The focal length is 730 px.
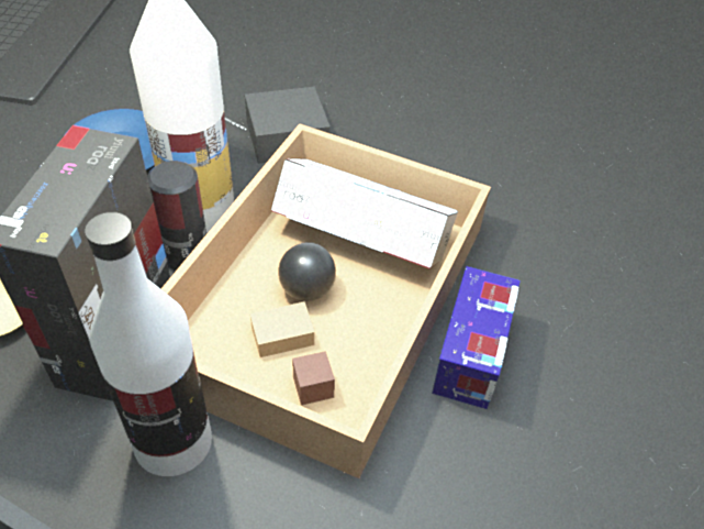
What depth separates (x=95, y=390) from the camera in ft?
2.439

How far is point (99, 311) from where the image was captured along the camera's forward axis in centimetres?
55.5

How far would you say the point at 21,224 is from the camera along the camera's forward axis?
609 millimetres

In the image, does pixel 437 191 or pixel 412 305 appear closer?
pixel 412 305

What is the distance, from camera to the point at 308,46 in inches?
47.48

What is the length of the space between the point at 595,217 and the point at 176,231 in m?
0.543

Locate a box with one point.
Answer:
[59,251]

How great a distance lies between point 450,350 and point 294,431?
17.5cm

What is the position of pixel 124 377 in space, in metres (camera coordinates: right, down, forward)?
(-0.178, 0.089, 0.571)

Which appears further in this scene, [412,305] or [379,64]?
[379,64]

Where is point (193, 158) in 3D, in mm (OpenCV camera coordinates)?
(-178, -118, 827)

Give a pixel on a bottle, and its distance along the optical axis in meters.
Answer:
(146, 355), 0.559 meters

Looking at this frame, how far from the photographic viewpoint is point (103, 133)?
0.691 m

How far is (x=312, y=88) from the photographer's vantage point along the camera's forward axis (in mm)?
1046

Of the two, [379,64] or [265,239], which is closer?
[265,239]

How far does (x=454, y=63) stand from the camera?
119.4cm

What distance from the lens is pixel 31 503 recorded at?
67.7 centimetres

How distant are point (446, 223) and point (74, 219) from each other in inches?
15.80

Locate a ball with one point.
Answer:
[306,272]

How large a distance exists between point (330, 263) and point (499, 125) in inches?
16.54
